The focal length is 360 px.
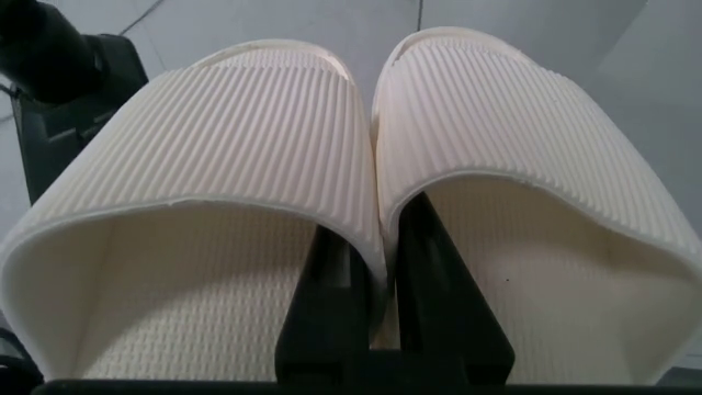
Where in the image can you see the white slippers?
(241, 143)

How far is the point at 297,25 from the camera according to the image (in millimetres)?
949

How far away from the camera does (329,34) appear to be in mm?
927
